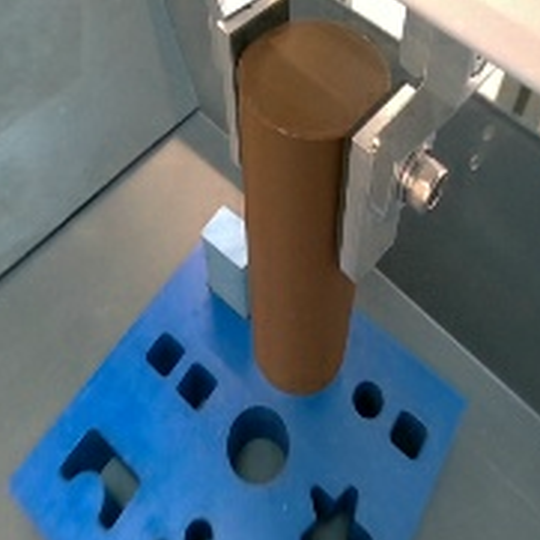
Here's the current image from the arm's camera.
**How much is the distance from pixel (108, 43) to pixel (502, 147) (inches)?**
Around 15.4 inches.

**distance camera pixel (88, 419)
(in inches)**
Around 13.0 inches.

**How far away from the viewer does pixel (108, 43) sit (inches)?**
Around 19.5 inches.

**Checking: how far is pixel (493, 132) from my camera right now (inches)?**
Around 13.0 inches.

**hey which is further back, pixel (502, 147) or pixel (275, 123)**
Pixel (502, 147).

**More than 16 inches between the camera and pixel (132, 16)? (Y/N)**
Y.

**I'm checking: pixel (195, 383) further than 9.8 inches from the camera? (Y/N)**
Y.

